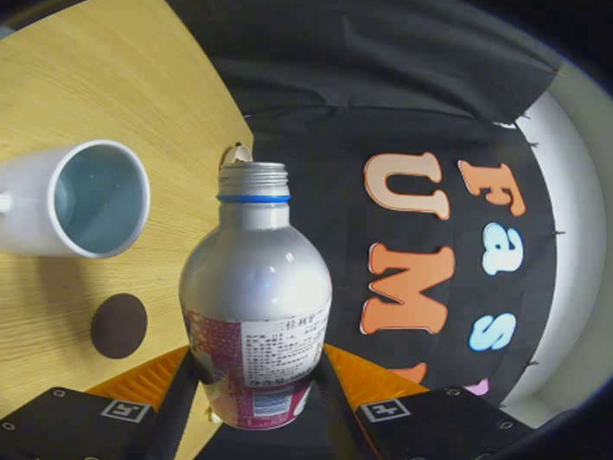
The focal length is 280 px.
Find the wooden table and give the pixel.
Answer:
(35, 84)

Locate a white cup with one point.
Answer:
[70, 201]

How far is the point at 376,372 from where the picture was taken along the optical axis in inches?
4.29

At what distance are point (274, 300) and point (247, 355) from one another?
0.099ft

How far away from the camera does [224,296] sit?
9.2 centimetres

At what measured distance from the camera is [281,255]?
3.97 inches

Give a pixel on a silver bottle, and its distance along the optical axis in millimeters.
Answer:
(255, 290), 93 millimeters

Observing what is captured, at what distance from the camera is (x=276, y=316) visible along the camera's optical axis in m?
0.094

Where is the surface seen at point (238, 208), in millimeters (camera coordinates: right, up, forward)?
(-25, 9, 101)

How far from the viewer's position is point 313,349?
0.114 meters

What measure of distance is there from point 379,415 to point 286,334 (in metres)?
0.051

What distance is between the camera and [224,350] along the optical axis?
0.097 metres

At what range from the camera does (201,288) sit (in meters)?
0.095

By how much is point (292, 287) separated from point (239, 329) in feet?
0.087

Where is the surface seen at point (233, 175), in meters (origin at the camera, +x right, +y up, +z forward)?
(-0.026, 0.023, 0.099)

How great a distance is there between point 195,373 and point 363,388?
8.4cm

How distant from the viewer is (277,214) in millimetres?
106

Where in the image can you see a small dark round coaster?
[118,326]

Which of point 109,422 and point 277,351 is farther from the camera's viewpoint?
point 277,351

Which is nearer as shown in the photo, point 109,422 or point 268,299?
point 109,422

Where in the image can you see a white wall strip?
[571,214]
